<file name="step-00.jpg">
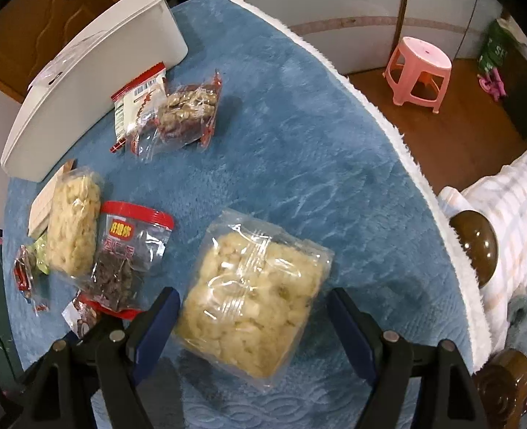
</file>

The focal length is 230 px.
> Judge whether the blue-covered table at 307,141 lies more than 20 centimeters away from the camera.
No.
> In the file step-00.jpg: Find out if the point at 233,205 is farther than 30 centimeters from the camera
No.
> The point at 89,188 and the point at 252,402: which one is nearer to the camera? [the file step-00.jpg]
The point at 252,402.
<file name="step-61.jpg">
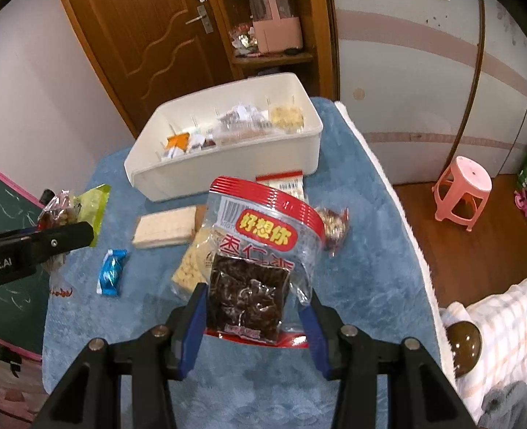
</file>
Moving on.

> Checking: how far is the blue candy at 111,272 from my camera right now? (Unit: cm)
27.0 centimeters.
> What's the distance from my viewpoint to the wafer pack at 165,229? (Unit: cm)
30.7 centimeters.
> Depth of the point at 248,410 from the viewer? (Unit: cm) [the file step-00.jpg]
10.2 centimeters.
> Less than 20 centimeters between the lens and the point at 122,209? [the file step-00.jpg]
Yes.
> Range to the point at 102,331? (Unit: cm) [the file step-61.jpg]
23.5 centimeters.
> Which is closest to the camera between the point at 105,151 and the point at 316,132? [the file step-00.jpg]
The point at 316,132.
